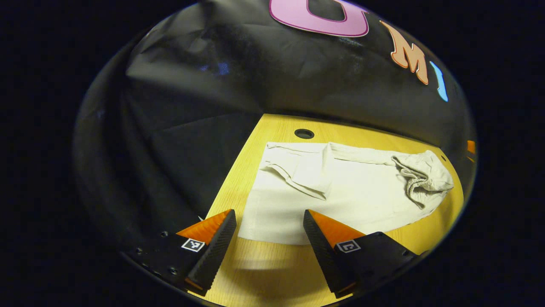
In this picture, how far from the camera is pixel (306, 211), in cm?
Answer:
15.1 cm.
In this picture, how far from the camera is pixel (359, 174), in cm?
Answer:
22.5 cm.
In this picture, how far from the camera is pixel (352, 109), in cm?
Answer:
36.2 cm.
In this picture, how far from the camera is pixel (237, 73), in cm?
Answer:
30.7 cm.
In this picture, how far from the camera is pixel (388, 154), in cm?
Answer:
26.7 cm.
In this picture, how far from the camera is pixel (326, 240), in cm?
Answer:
8.6 cm.
